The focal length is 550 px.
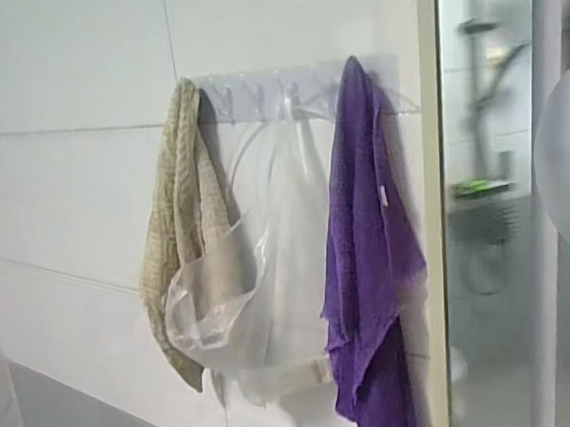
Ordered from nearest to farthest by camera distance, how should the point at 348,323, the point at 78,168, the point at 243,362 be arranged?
the point at 348,323 → the point at 243,362 → the point at 78,168

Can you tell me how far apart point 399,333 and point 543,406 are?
0.671ft

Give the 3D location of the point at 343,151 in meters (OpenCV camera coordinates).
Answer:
(0.065, -0.069, 0.606)

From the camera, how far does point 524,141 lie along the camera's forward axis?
2.352m

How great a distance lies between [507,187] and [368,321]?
191.9cm

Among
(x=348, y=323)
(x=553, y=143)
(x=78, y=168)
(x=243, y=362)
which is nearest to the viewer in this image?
(x=348, y=323)

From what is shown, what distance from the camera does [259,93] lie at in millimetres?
709

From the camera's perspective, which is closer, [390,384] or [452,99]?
[390,384]

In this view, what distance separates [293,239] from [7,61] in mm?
925

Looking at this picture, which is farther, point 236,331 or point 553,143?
point 553,143

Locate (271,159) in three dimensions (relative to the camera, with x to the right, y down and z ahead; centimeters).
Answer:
(-1.7, -7.2, 72.4)

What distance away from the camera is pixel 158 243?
78.6 cm

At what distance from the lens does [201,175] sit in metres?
0.758

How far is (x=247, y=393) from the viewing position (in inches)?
29.53

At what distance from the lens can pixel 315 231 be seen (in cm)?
69.9

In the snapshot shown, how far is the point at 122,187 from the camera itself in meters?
1.641

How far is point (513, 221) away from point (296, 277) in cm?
189.9

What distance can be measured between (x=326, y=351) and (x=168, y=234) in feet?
0.905

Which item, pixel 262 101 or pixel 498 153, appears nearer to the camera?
pixel 262 101

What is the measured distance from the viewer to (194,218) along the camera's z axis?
30.40 inches

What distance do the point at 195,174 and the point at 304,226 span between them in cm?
17.5

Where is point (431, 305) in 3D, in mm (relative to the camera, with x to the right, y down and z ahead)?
(138, 87, 516)

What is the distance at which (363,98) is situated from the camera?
0.596m
